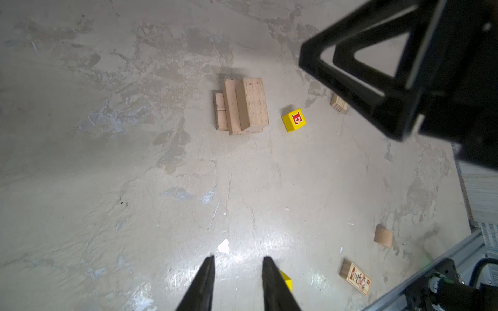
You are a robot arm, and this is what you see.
Q1. Tell me if the yellow red-lettered block near (294,121) is on the right or left side of the gripper as shown in the photo. Return JSON.
A1. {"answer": "right"}

Q2. Quick one: is the small tan block near (384,234) right or left of the gripper in the frame? Return JSON.
A2. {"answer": "right"}

Q3. which way does the small tan block near (384,234) move in the image to get to the pale grooved block near (249,90), up or down? Return JSON.
A3. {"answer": "up"}

Q4. Going by the photo, to move the small tan block near (384,234) to where the pale grooved block near (249,90) is, would you go right or left? Return JSON.
A4. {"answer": "left"}

